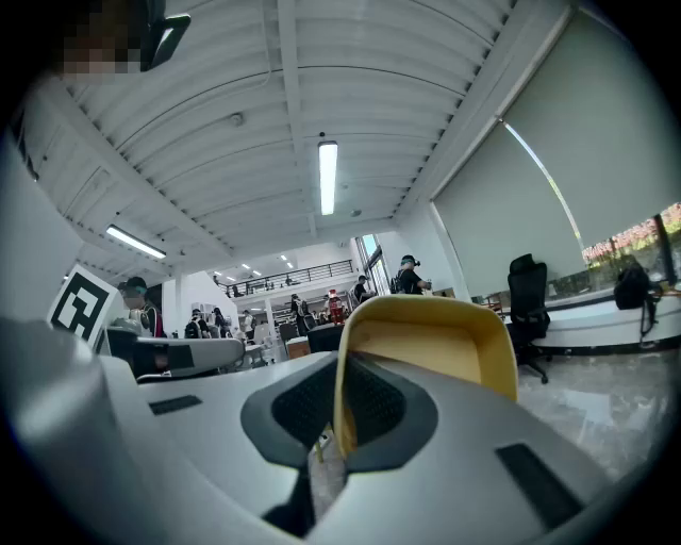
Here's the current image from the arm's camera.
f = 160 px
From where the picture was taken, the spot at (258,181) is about 1.83 meters away.
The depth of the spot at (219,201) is 1.87 meters.
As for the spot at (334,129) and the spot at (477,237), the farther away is the spot at (477,237).
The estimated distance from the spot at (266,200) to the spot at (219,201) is 0.70 meters.
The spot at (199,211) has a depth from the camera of 1.87 meters.
